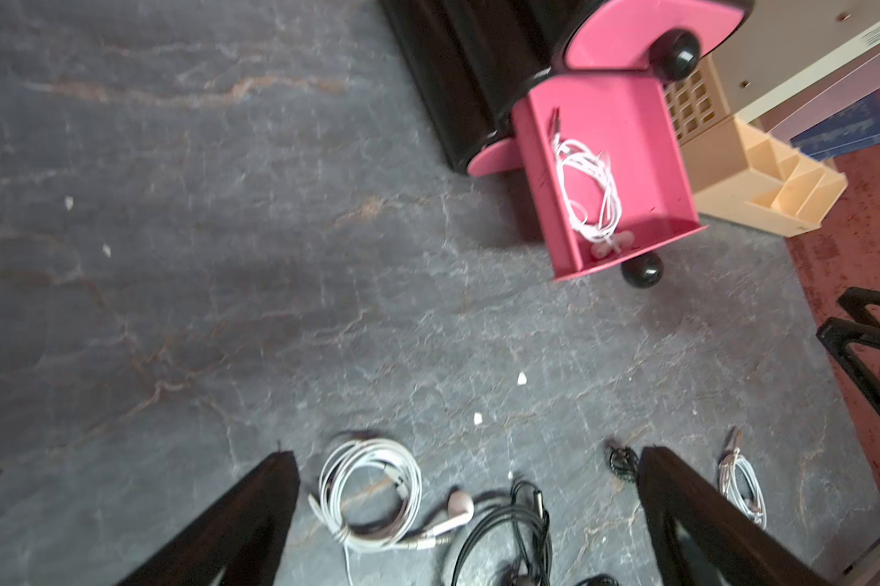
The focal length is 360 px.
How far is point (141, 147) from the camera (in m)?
0.208
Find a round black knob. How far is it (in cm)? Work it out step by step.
Position in the image: (674, 55)
Endpoints: (658, 38), (692, 72)
Apparent span = √((692 − 658)² + (72 − 38)²) = 48 px
True span ≈ 2.9 cm
Depth = focal length × true span / apparent span = 360 × 2.9 / 48 = 21.8 cm
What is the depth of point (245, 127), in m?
0.240
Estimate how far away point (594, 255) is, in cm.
26.9
